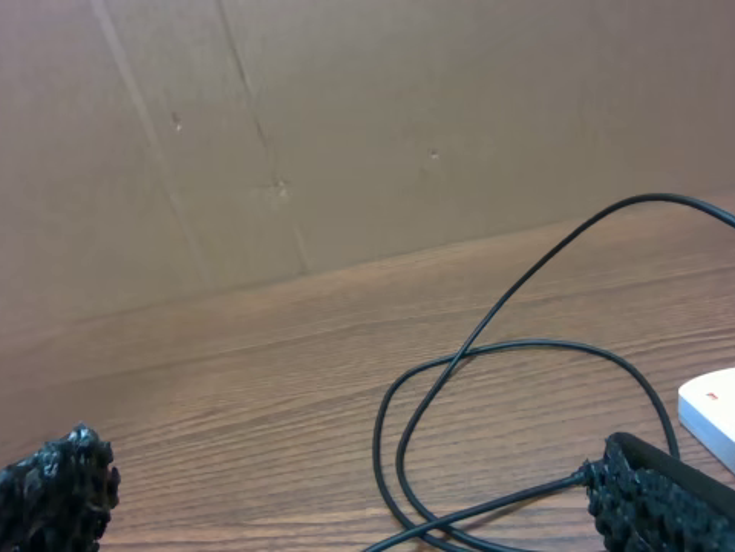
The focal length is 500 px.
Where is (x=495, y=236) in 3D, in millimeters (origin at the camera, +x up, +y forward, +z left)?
(48, 611, -157)

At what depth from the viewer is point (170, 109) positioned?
590 millimetres

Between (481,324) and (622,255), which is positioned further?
(622,255)

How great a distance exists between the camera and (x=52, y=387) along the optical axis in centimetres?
56.3

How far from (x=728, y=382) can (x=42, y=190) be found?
75.8 cm

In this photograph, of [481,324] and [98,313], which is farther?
[98,313]

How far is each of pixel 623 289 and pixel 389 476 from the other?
272mm

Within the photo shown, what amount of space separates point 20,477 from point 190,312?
610 mm

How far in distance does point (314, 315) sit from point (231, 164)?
21.9 centimetres

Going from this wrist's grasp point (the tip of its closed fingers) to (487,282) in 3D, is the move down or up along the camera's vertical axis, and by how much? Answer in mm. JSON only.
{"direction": "up", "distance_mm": 27}

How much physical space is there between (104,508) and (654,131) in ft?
2.034

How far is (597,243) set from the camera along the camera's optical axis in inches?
20.93

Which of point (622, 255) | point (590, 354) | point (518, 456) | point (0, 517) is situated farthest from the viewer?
point (622, 255)

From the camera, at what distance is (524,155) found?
573 millimetres

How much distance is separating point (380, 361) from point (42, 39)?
54.2cm

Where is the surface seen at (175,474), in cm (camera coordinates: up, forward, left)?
(-15.3, 38.0, 14.8)

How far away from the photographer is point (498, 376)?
38.5 centimetres

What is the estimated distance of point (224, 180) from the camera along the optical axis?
0.621 m

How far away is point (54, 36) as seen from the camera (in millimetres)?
567

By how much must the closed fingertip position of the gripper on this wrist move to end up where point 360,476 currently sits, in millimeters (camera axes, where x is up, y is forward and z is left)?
(-99, 237, 3)

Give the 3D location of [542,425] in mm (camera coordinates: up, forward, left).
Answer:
(-99, 331, -116)

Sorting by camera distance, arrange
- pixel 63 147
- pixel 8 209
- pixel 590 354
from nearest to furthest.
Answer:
pixel 590 354 < pixel 63 147 < pixel 8 209

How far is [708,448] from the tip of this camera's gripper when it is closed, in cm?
27.6

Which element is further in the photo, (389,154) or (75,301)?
(75,301)

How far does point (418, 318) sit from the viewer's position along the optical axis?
492 millimetres

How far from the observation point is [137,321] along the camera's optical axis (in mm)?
675

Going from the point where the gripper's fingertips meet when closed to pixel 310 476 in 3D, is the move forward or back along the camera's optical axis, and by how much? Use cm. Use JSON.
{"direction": "forward", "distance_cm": 24.8}
